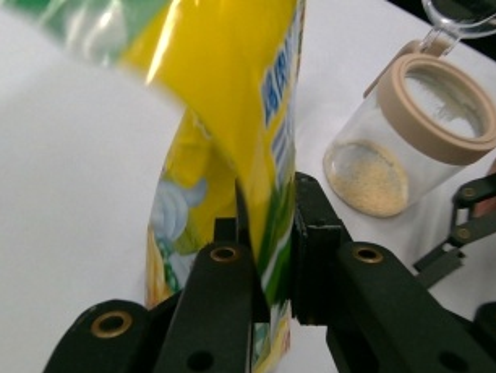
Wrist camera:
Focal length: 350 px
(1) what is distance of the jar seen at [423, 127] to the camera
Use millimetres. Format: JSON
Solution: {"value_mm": 196}
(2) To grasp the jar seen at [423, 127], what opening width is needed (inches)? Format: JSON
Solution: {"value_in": 2.9}
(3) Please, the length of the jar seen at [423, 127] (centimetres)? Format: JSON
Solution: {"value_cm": 11.6}
